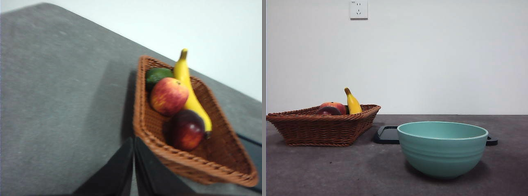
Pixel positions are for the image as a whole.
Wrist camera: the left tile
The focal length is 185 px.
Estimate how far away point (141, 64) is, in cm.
38.8
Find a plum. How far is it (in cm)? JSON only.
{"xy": [186, 129], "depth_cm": 28.1}
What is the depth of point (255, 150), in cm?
45.8
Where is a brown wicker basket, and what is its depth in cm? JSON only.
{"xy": [151, 127], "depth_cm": 32.7}
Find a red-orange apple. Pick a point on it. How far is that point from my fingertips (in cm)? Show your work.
Where the fingertips would meet: at (135, 143), depth ≈ 12.3 cm
Red-orange apple: at (168, 96), depth ≈ 33.7 cm
Forward = object depth − fingertip depth = 33.7 − 12.3 = 21.4 cm
Right of the fingertips ≈ 6.2 cm
Down from the fingertips ≈ -3.4 cm
Straight-line distance = √(forward² + right² + down²) = √(21.4² + 6.2² + (-3.4)²) = 22.5 cm
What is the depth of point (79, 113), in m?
0.289
